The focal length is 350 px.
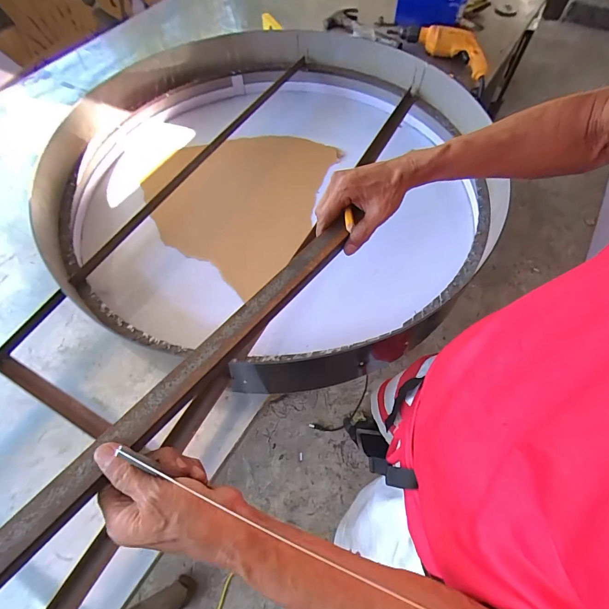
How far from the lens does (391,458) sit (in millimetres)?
496

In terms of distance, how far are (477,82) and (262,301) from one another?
107.0cm

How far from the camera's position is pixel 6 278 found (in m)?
0.731

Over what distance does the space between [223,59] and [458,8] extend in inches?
32.68

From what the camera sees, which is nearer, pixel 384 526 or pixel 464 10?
pixel 384 526

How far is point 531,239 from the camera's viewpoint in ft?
5.830

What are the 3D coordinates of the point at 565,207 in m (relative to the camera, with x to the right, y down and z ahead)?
(1.303, -0.481, 1.759)

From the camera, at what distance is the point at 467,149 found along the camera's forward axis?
40.3 cm

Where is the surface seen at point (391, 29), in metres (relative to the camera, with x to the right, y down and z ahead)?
(0.285, -0.904, 1.158)

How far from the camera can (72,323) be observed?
68.6cm

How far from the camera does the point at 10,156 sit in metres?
0.893

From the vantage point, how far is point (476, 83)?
3.389ft

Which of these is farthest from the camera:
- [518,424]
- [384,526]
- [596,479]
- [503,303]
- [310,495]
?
[503,303]

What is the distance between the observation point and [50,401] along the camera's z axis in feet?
1.714

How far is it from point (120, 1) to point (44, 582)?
235.1 centimetres

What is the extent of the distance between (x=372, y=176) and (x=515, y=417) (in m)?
0.282

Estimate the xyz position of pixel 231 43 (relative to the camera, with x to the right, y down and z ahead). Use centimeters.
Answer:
(-18.9, -68.1, 91.9)

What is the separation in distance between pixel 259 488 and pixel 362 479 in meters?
0.357

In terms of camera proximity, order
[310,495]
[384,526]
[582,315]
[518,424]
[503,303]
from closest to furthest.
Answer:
[582,315] → [518,424] → [384,526] → [310,495] → [503,303]

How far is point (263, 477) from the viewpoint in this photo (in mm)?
1229

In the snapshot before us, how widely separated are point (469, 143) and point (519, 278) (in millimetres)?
1454

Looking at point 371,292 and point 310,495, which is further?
point 310,495

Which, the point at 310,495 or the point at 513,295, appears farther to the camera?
the point at 513,295
